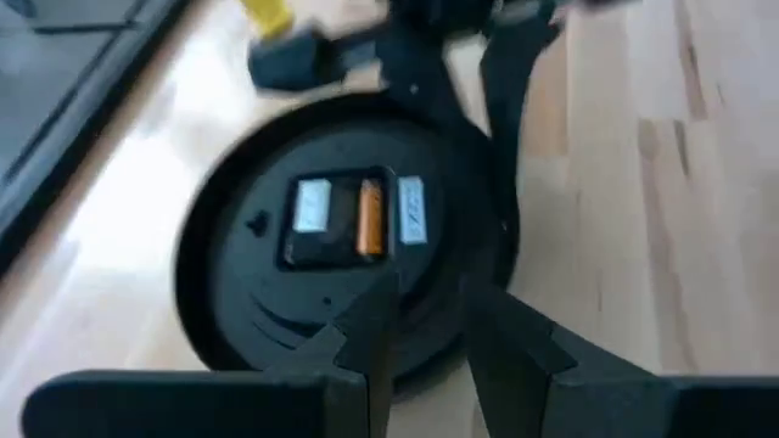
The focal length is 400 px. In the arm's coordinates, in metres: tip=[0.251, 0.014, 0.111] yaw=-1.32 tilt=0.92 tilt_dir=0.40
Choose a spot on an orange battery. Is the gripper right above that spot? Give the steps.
Orange battery: pixel (370, 219)
Going straight down, the gripper lands at: (451, 366)
Error right in the image ≈ -0.038 m
Error up in the image ≈ 0.075 m
Image right, in the arm's axes = (cos(yaw), sin(yaw)) = (cos(-1.32), sin(-1.32)) = (0.248, -0.969)
Image up, in the arm's axes = (-sin(yaw), cos(yaw)) = (0.969, 0.248)
Move = error right × image right + error up × image up = -0.038 × (0.248, -0.969) + 0.075 × (0.969, 0.248) = (0.063, 0.055) m
Goal = tip + move = (0.251, 0.014) + (0.063, 0.055) = (0.314, 0.069) m
Distance to move = √(0.063² + 0.055²) = 0.084 m
Lined up (within 0.02 m)? 0.084 ≥ 0.02, so no
